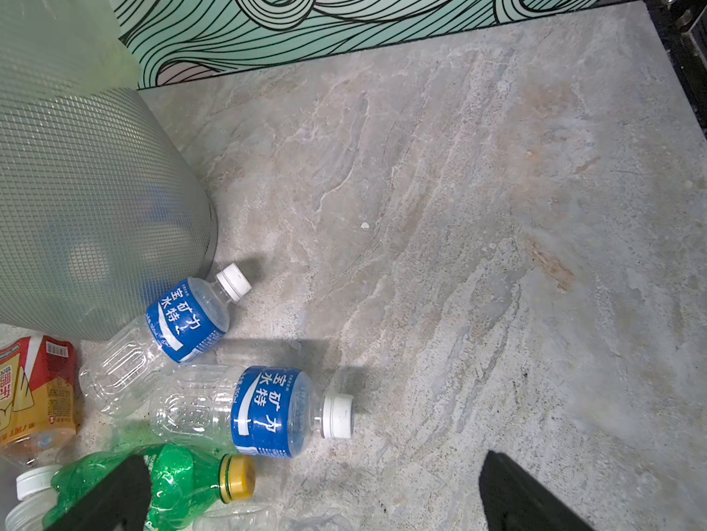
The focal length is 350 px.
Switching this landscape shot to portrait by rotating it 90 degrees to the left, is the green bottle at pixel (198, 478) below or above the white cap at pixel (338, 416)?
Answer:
below
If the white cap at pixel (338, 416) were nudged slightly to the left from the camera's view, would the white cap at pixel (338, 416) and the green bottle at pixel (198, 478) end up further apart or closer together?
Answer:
closer together
